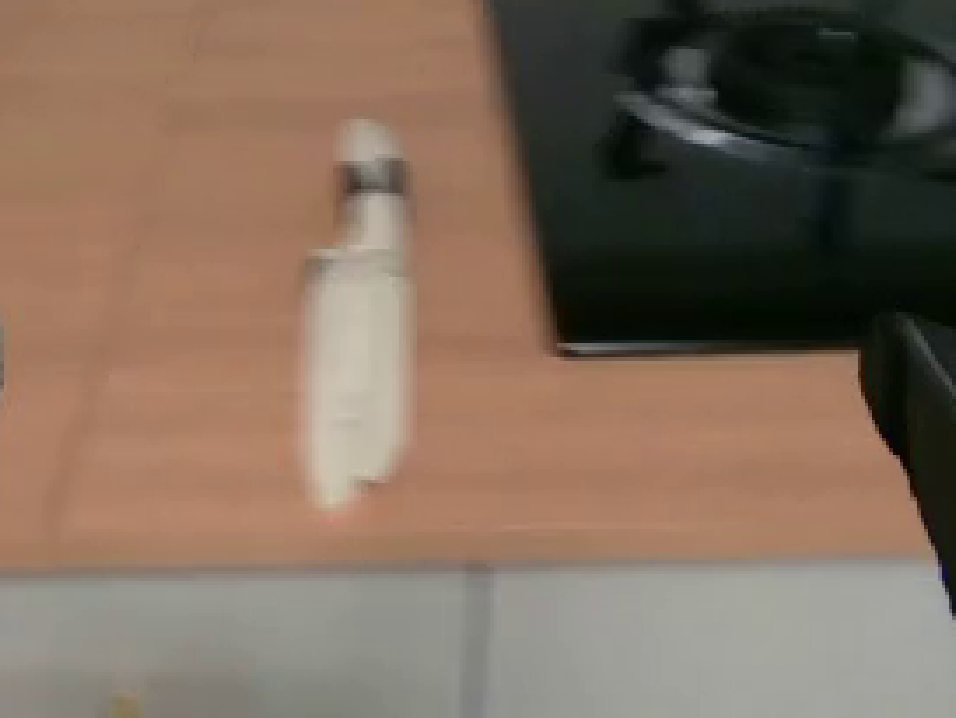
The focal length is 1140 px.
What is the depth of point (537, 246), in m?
0.549
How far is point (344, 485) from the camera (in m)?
0.428
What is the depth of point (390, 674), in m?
0.489
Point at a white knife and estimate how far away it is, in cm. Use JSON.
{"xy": [355, 355], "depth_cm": 47.5}
